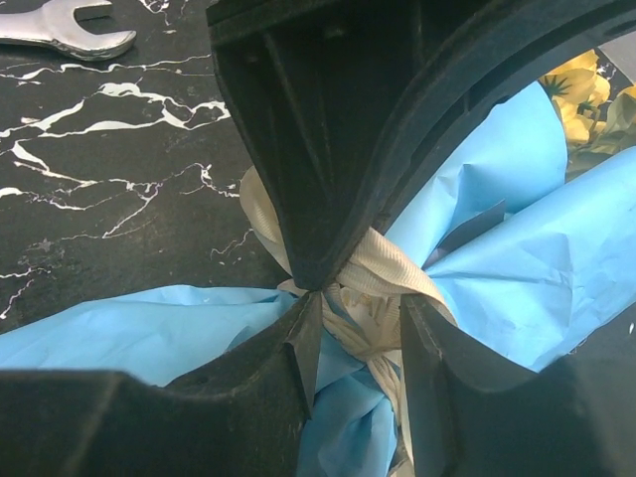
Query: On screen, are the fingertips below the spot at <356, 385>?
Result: No.
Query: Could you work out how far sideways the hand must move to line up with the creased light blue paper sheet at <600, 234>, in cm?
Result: Probably 11.2 cm to the right.
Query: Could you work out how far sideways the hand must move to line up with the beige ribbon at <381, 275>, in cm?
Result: Probably 1.3 cm to the right.
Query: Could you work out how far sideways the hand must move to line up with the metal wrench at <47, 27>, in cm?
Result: Probably 17.1 cm to the left.
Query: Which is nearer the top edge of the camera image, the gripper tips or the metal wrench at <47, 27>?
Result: The metal wrench at <47, 27> is closer to the top edge than the gripper tips.
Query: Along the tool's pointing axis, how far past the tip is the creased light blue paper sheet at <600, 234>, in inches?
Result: Approximately 1.6 in.
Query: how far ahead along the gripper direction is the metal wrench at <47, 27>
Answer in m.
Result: 0.170 m more.
